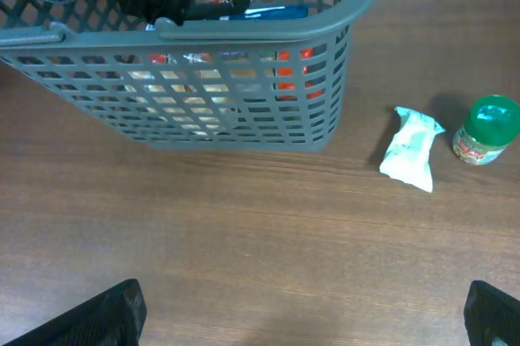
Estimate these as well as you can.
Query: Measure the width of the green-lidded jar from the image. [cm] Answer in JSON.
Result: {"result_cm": 6}
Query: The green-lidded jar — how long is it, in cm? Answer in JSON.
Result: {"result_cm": 10}
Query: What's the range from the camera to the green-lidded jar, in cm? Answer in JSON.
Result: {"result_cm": 40}
